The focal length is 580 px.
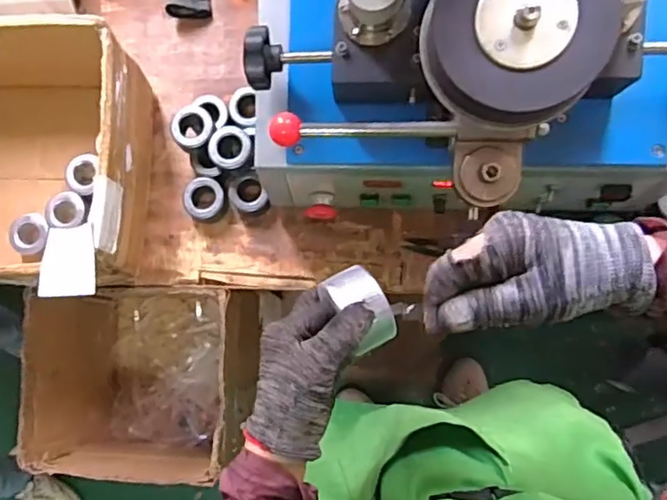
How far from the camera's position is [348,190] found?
0.78 meters

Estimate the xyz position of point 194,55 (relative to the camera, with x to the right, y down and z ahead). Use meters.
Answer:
(-0.217, -0.297, 0.918)

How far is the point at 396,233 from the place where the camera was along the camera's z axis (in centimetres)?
85.6

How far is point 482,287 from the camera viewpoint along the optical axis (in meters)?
0.36

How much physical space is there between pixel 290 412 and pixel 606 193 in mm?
524

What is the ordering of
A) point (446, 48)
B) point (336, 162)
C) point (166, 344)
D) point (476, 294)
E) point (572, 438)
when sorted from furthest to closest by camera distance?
point (166, 344), point (336, 162), point (572, 438), point (446, 48), point (476, 294)

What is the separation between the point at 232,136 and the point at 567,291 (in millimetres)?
597

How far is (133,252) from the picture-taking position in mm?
824

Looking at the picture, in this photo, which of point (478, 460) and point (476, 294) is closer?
point (476, 294)

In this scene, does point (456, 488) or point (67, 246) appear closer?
point (456, 488)

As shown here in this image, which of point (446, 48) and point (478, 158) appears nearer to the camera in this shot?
point (446, 48)

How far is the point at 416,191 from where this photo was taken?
79.1 centimetres

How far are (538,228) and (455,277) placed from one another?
5.4 cm

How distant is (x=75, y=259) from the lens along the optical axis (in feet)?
2.26

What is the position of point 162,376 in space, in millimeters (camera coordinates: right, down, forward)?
(-334, 248, 1094)

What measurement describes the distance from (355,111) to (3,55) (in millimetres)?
494

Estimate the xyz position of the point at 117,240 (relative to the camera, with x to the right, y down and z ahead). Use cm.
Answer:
(-28.8, -1.2, 75.7)

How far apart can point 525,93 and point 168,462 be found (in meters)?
0.78

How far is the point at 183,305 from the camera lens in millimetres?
1139

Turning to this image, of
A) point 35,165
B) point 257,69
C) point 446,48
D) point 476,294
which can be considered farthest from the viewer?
point 35,165

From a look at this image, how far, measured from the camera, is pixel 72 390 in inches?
37.34

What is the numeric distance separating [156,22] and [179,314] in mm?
535

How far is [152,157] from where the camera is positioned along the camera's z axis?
34.84 inches
